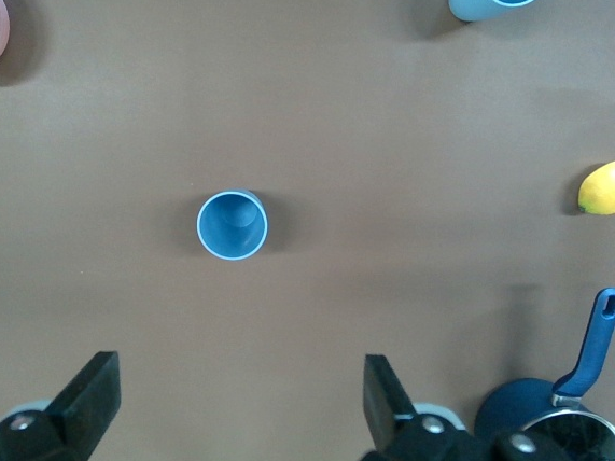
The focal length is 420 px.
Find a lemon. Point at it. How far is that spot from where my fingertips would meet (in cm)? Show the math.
Where the fingertips would meet: at (245, 364), depth ≈ 16.4 cm
Lemon: at (597, 190), depth ≈ 52.8 cm
Ahead = object depth - fingertip depth = 52.8 - 16.4 = 36.4 cm
Right of the fingertips ≈ 42.5 cm
Down from the fingertips ≈ -8.9 cm
Straight-line distance = √(ahead² + right² + down²) = √(36.4² + 42.5² + (-8.9)²) = 56.7 cm
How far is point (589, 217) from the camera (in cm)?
57.3
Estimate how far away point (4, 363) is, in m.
0.611
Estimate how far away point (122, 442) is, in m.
0.638
